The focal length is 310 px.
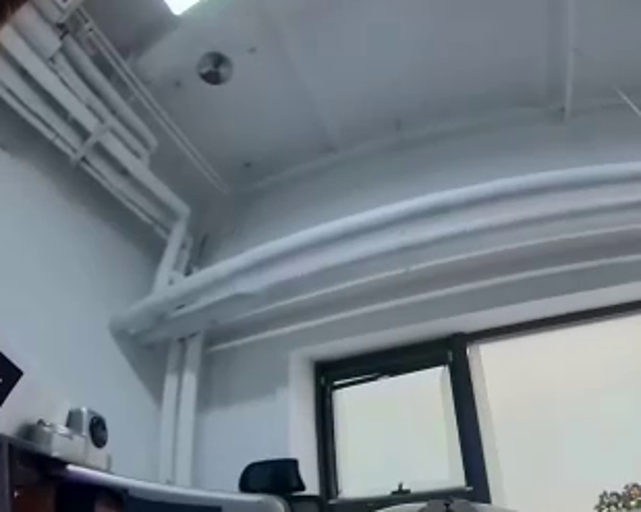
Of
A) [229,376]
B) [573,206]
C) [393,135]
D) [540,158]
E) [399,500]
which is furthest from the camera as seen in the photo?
[393,135]

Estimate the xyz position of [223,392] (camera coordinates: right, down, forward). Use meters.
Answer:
(-0.653, 0.806, 1.930)

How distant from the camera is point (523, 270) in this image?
4.456ft

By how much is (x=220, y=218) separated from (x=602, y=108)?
2.967 meters

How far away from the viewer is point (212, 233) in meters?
2.716

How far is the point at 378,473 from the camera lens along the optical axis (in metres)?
1.451

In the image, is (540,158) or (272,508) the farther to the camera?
(540,158)

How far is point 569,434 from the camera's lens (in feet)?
3.412

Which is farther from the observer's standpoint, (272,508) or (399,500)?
(399,500)

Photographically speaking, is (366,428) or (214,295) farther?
(214,295)

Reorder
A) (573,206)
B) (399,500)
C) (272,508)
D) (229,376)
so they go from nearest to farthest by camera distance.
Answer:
1. (272,508)
2. (573,206)
3. (399,500)
4. (229,376)

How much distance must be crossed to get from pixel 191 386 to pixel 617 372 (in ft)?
8.104

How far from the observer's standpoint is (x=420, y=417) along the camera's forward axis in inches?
58.75

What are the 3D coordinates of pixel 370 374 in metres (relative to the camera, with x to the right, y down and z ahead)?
(0.267, 0.690, 1.767)

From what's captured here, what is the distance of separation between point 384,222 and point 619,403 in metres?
1.515

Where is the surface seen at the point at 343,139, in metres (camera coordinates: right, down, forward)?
(0.135, -0.861, 2.436)

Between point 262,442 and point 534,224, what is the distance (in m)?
1.760

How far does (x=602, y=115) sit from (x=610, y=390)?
1869 mm

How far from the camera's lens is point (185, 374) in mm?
1887

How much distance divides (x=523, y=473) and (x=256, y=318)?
1.813m

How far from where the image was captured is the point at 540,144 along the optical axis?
1.657 metres

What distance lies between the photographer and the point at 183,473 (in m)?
1.547

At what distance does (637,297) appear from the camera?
44.07 inches
